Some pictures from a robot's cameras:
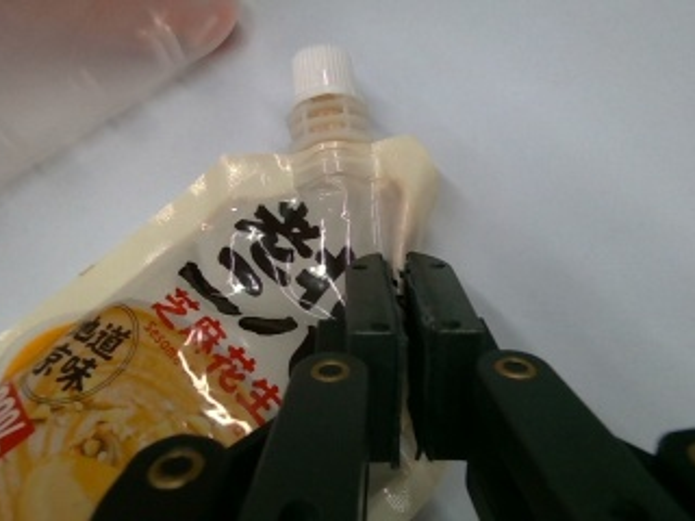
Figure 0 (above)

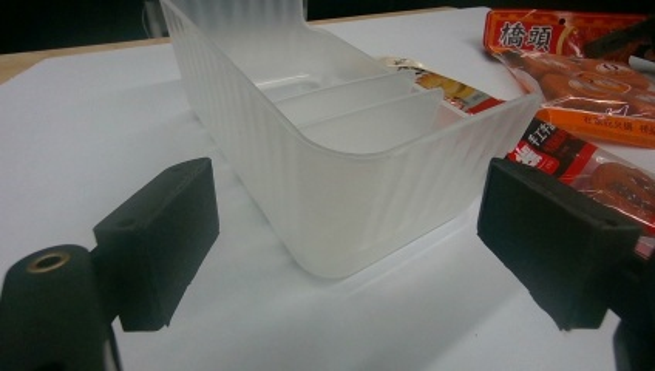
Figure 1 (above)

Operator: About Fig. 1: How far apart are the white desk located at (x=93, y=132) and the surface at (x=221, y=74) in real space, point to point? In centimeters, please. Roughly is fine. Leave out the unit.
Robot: 16
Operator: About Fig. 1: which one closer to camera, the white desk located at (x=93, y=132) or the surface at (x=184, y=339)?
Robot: surface at (x=184, y=339)
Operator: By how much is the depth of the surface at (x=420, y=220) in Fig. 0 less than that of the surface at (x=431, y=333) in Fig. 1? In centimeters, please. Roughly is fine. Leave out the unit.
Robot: 6
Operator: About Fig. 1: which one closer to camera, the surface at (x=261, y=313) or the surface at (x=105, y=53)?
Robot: surface at (x=261, y=313)
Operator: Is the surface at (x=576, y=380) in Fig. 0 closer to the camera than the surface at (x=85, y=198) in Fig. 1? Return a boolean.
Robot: true
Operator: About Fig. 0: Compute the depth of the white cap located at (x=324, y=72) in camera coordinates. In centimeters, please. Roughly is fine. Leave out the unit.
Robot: 12
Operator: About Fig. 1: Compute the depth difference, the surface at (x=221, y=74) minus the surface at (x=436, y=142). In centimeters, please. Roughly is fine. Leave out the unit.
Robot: 4
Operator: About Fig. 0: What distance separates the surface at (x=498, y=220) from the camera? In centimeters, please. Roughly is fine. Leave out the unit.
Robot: 12
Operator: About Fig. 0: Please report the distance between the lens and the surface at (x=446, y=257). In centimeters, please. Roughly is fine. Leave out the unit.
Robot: 12
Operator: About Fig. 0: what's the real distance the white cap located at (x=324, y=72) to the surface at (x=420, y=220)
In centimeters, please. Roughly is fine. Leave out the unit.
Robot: 5
